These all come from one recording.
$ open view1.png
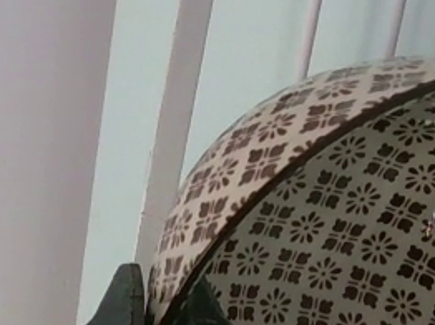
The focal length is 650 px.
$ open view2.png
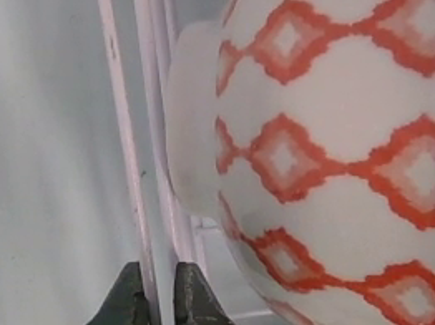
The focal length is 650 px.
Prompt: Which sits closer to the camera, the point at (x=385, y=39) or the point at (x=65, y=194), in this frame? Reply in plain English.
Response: The point at (x=385, y=39) is the nearer one.

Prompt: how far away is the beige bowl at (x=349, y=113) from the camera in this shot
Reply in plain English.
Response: Close to 0.110 m.

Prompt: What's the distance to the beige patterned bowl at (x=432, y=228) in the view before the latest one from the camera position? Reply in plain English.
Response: 0.176 m.

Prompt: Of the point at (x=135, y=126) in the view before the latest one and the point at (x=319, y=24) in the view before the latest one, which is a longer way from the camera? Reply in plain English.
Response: The point at (x=135, y=126) in the view before the latest one, it's more distant.

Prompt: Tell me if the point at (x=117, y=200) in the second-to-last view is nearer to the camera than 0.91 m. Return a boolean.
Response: true

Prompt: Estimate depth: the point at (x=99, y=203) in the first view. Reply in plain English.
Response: 0.509 m.

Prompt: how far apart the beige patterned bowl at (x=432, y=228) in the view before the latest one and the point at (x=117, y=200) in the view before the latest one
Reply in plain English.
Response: The distance is about 0.332 m.

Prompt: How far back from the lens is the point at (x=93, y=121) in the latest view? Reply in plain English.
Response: It's 0.221 m away.

